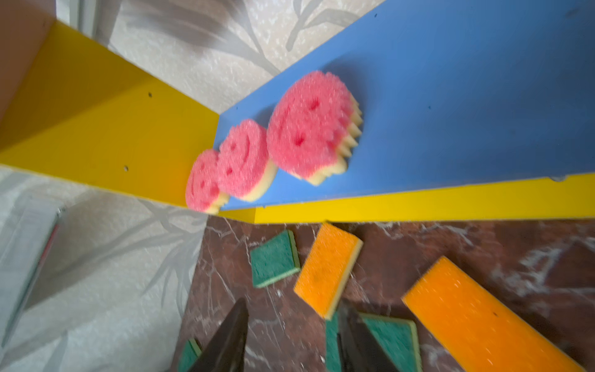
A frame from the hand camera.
Q1. For the gripper to back away from the orange rectangular sponge at column 488, row 338, is the correct image-space direction up or down?
A1. up

Q2. Toward the green sponge at column 275, row 261: must the orange rectangular sponge at column 488, row 338 shift left or right in the frame?
A2. left

Q3. Going by the photo, to move the orange rectangular sponge at column 488, row 338 to where the round pink smiley sponge at column 246, row 171 is, would you go right or left?
A3. left

Q4. On the screen, which way vertically is the round pink smiley sponge at column 246, row 171 from the orange rectangular sponge at column 488, row 338? Up or down?
A4. up

Q5. To get to the green sponge at column 275, row 261, what vertical direction in the photo does the round pink smiley sponge at column 246, row 171 need to move in?
A5. down

Q6. depth check: moving the green sponge at column 275, row 261 to the orange rectangular sponge at column 488, row 338, does it go closer to the camera or farther from it?
A6. closer

